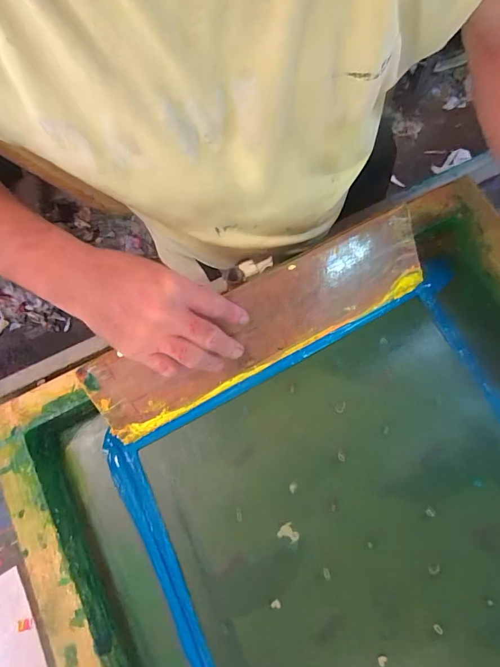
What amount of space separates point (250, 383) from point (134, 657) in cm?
29.5

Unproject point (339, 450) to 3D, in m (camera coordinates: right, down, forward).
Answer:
(0.100, 0.131, 0.423)

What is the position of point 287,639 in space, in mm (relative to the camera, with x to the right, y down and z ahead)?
(37, 303, 374)

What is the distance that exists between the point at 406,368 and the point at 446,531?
0.174 m

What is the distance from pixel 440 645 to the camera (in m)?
0.367

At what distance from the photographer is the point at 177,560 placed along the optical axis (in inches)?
15.62

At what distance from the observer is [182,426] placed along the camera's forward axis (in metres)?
0.431

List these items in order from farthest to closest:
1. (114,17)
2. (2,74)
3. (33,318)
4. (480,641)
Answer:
(33,318), (480,641), (2,74), (114,17)

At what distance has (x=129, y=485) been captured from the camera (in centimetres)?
41.9

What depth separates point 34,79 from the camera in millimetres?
240

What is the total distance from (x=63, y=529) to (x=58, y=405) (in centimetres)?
12.5

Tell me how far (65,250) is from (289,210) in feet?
0.714

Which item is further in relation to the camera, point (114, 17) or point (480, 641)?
point (480, 641)

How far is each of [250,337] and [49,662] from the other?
0.384 m

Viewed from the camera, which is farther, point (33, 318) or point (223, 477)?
point (33, 318)

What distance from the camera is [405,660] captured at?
1.199 ft

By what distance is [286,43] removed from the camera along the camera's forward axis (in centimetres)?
23.7

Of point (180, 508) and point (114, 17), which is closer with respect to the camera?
point (114, 17)

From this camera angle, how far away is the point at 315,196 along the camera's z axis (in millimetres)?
385

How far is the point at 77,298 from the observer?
0.336m

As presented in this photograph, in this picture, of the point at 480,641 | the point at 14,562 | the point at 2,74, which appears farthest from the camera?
the point at 14,562

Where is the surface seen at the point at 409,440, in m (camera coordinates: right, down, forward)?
(0.177, 0.119, 0.420)
